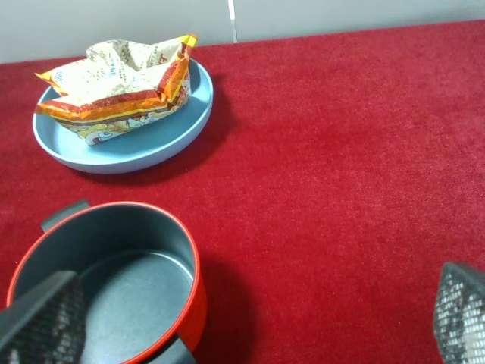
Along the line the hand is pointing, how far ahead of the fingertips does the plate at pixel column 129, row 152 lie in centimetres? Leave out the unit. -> 41.0
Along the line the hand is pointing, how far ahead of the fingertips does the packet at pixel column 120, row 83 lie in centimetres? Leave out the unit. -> 39.2
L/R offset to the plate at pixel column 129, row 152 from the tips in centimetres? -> left 12.2
